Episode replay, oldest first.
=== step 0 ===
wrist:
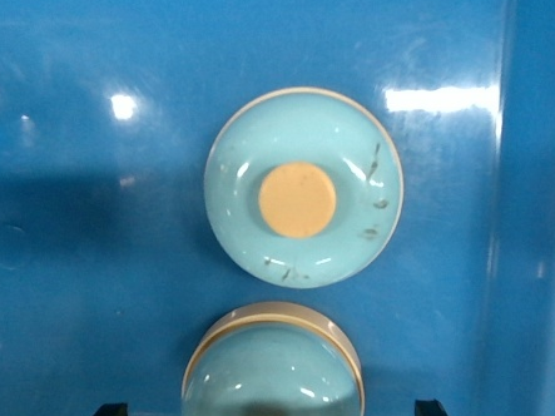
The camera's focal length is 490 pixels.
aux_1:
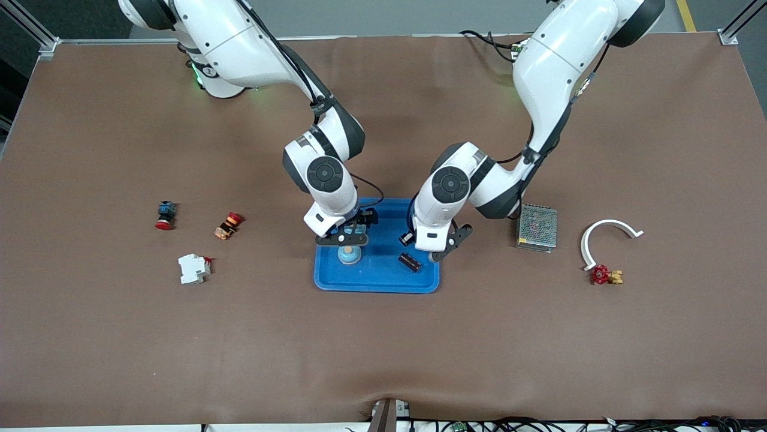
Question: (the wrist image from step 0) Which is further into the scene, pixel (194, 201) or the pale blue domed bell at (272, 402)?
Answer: pixel (194, 201)

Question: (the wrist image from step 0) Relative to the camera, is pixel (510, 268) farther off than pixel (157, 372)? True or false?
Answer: False

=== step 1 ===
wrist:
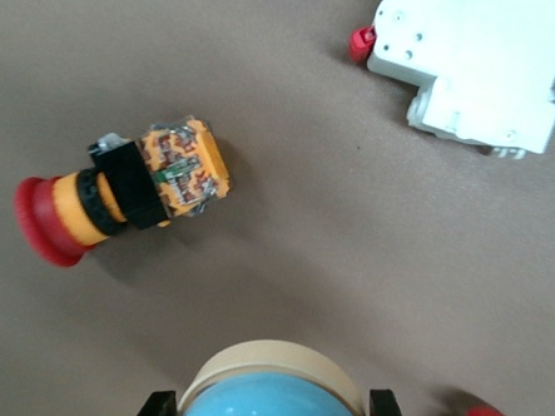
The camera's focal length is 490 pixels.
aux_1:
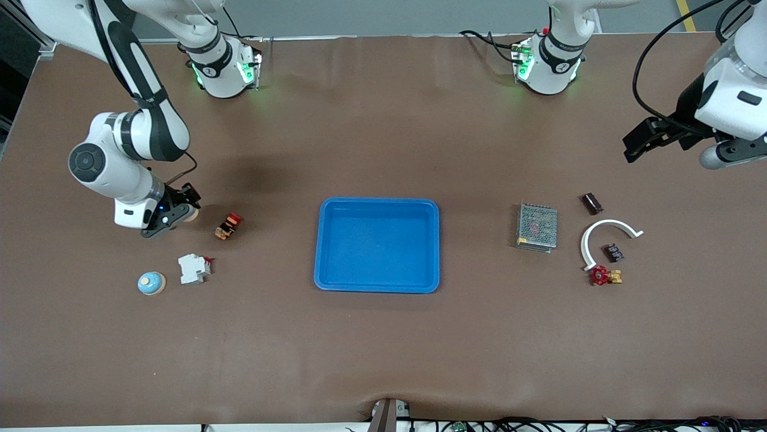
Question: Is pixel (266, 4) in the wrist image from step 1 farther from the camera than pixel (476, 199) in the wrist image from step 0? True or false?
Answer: True

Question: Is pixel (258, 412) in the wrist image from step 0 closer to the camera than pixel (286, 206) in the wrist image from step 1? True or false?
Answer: True

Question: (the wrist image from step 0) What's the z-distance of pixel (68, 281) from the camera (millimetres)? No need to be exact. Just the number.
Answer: 180

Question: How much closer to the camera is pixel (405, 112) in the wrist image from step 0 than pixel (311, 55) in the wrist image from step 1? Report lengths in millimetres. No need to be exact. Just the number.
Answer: 35

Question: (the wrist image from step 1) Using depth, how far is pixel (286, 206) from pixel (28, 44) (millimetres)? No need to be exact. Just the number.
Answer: 127

